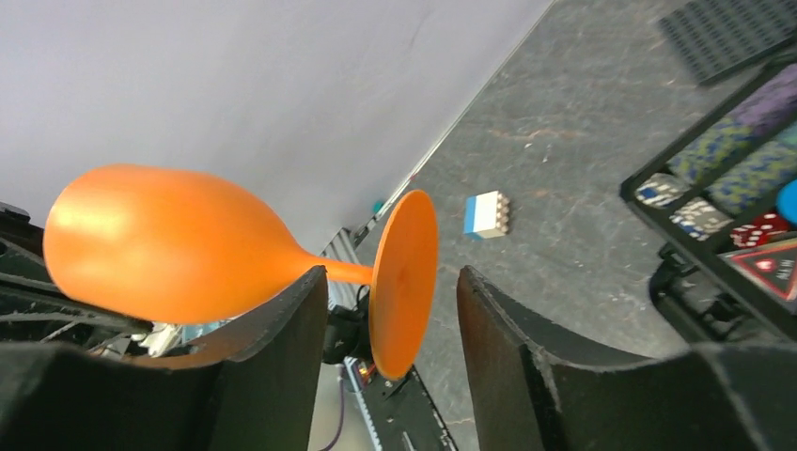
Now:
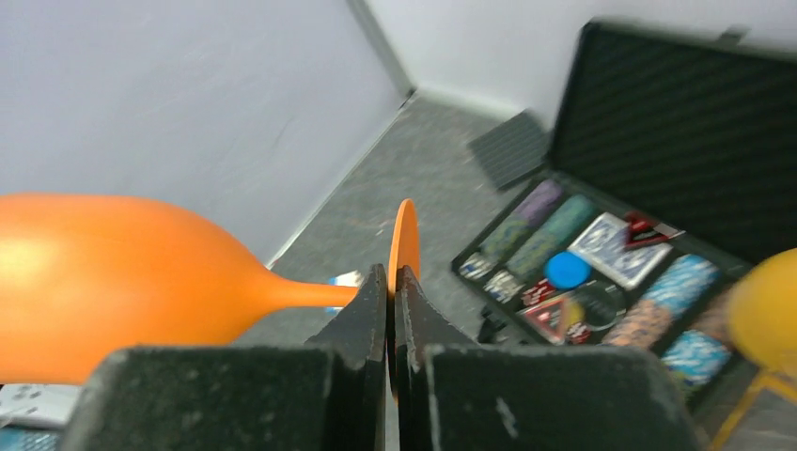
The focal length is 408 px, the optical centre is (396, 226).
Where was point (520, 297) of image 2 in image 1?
[728, 234]
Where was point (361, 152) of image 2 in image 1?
[509, 48]
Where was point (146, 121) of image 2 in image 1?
[280, 33]
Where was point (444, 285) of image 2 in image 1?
[609, 210]
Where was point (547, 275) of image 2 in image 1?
[777, 209]
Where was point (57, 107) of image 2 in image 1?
[204, 27]
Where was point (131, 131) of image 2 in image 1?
[268, 44]
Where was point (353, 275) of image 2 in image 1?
[495, 195]
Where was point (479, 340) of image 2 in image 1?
[652, 287]
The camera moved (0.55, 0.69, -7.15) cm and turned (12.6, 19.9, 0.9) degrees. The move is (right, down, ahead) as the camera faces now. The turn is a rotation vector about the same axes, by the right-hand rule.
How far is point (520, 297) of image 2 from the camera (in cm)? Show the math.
Same point in image 1: (728, 234)
Lens distortion: small
Corrected for the turn = (728, 234) rotated by (-12.6, -19.9, -0.9) degrees = (544, 313)
Disparity in x = 544 - 520 = 24 px
Pixels from centre = 544 - 396 = 148 px
Depth = (focal length * move right - pixels from centre * move ahead) / disparity = (408 * 0.55 - 148 * (-7.15)) / 24 = (224.4 - (-1058.2)) / 24 = 1282.6 / 24 = 53.4 cm
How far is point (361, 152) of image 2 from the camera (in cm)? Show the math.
Same point in image 1: (509, 48)
Lens distortion: small
Corrected for the turn = (509, 48) rotated by (-12.6, -19.9, -0.9) degrees = (360, 151)
Disparity in x = 360 - 361 = -1 px, too small to triangulate
Estimated depth: about 94.4 cm
